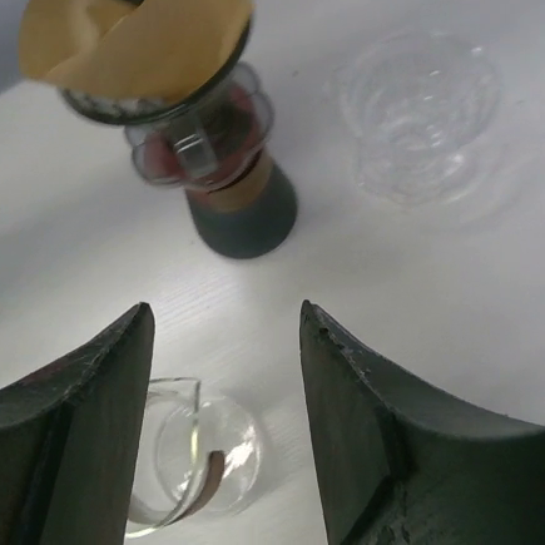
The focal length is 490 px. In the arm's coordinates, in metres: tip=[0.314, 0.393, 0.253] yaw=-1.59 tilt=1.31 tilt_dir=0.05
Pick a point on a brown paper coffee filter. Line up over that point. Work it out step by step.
Brown paper coffee filter: at (120, 63)
Going straight down, the gripper lands at: (302, 407)
Error right in the picture: about -0.051 m
Error up in the picture: about 0.119 m
Picture right, in the arm's axes = (cos(yaw), sin(yaw)) = (cos(-1.59), sin(-1.59)) = (-0.019, -1.000)
Picture up, in the arm's axes = (-sin(yaw), cos(yaw)) = (1.000, -0.019)
Move = error right * picture right + error up * picture up = -0.051 * (-0.019, -1.000) + 0.119 * (1.000, -0.019) = (0.120, 0.049) m
Target = tip + move = (0.314, 0.393) + (0.120, 0.049) = (0.434, 0.442) m
Length of the move = sqrt(0.120^2 + 0.049^2) = 0.130 m
Lined up already (within 0.02 m)? 0.130 >= 0.02, so no
